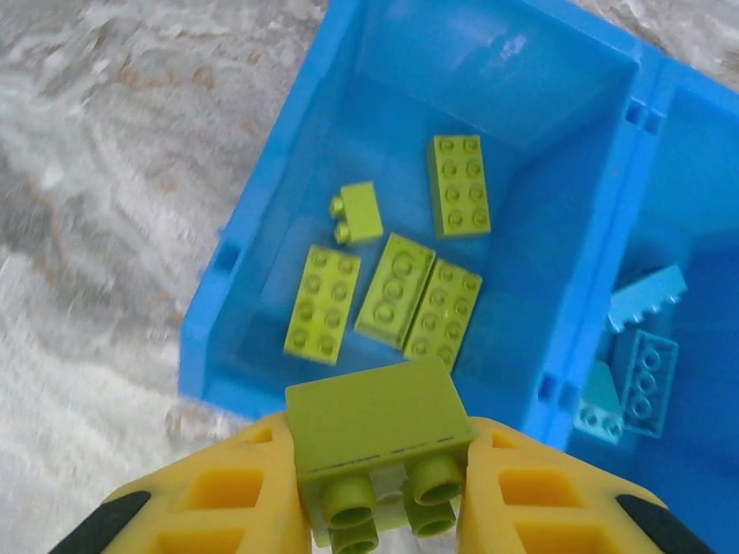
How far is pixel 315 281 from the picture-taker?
26.5 cm

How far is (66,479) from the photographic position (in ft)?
0.83

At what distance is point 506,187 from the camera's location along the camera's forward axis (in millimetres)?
311

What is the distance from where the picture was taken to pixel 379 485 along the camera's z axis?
0.08 metres

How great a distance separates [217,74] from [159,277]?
135mm

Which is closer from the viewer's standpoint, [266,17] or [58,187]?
[58,187]

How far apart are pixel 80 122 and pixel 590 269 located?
0.30 m

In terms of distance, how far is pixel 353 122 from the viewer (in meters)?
0.30

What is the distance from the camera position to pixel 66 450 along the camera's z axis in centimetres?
25.4

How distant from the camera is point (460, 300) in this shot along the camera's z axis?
0.28 meters

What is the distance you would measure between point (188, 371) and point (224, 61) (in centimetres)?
20.5

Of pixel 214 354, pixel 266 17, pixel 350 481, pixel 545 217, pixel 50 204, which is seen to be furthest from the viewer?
pixel 266 17

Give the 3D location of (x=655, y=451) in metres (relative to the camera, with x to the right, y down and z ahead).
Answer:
(0.186, 0.116, 0.297)

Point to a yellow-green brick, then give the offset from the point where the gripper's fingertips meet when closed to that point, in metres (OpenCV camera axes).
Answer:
[374, 418], offset (-0.001, -0.011, -0.015)

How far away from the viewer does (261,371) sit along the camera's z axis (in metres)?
0.27

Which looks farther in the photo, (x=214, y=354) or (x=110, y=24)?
(x=110, y=24)

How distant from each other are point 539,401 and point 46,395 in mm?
265

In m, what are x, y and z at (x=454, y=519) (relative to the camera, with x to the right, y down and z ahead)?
(0.010, 0.031, 0.057)
